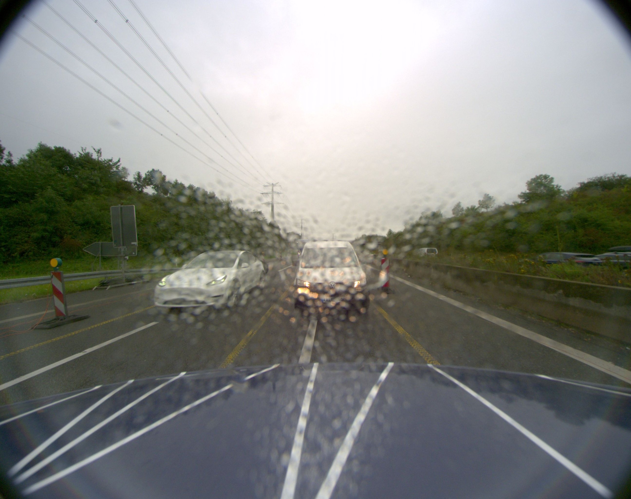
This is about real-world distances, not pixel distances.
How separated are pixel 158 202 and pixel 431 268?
43.4 metres

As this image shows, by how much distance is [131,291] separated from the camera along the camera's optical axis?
32.1 feet

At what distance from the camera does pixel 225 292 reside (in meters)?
5.56

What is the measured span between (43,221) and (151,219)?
8.77 meters

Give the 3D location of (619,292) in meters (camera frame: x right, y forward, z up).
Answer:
(5.12, 3.75, -0.69)

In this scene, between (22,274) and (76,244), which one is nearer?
(22,274)

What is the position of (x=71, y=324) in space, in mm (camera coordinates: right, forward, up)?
(-5811, 5255, -1706)

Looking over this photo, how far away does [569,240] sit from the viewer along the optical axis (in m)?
37.8

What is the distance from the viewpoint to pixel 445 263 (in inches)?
378

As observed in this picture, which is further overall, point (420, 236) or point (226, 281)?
point (420, 236)

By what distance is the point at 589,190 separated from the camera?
5601cm

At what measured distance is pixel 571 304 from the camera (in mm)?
4021

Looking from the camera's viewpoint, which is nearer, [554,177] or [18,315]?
[18,315]

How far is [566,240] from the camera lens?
3792 cm

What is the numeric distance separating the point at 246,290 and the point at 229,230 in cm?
4330

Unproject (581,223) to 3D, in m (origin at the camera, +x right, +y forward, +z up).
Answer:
(46.27, 38.68, 4.98)

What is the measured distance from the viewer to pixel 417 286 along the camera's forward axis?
30.3 ft

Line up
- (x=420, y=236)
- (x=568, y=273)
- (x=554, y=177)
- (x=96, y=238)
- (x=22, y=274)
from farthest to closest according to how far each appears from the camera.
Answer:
(x=420, y=236)
(x=554, y=177)
(x=96, y=238)
(x=22, y=274)
(x=568, y=273)

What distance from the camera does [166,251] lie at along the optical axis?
29323 millimetres

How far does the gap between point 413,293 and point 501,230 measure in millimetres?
52565

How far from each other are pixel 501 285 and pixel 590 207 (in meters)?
60.7

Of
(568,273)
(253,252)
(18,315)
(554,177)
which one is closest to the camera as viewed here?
(568,273)

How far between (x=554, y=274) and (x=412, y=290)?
380cm
